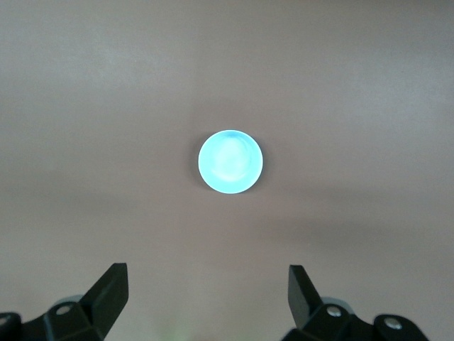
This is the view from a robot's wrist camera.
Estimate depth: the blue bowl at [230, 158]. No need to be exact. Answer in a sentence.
I'd say 0.54 meters.
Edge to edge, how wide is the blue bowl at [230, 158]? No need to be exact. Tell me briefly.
0.12 meters wide.
